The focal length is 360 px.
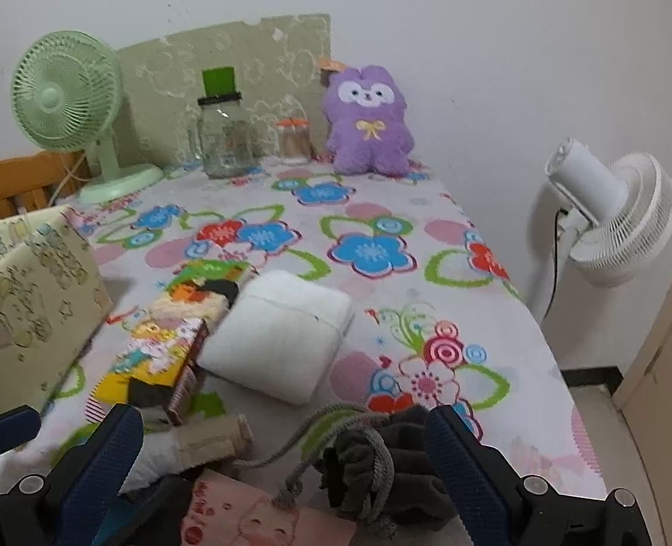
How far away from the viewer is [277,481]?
14.7 cm

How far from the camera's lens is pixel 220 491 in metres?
0.13

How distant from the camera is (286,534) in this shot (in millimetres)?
116

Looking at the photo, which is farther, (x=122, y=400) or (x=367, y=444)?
(x=122, y=400)

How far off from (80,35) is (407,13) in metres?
0.55

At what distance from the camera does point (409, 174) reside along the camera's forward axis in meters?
0.56

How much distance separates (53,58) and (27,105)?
0.10 m

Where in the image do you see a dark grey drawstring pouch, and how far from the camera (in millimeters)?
(378, 469), 119 millimeters

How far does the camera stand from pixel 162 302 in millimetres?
228

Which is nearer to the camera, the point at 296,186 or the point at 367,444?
the point at 367,444

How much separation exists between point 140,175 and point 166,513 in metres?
0.62

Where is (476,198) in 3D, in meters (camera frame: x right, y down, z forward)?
(0.301, -0.162, 0.721)

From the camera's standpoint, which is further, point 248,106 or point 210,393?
point 248,106

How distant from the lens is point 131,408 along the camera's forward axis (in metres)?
0.09

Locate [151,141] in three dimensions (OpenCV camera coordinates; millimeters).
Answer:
(-376, -287, 655)

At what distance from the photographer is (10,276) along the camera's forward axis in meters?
0.14

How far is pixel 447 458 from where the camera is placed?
0.305 ft

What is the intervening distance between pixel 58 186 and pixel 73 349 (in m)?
0.71
